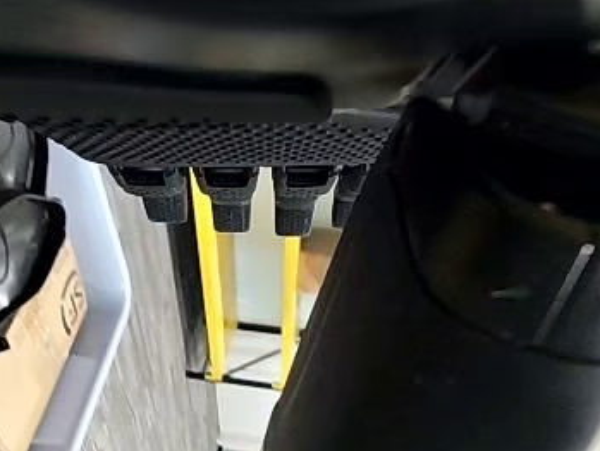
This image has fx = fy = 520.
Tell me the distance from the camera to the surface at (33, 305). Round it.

about 0.57 meters

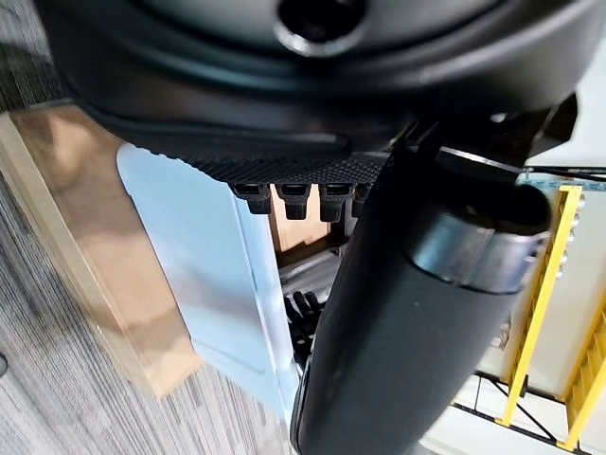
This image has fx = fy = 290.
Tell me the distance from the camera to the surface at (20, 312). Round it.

about 0.48 meters

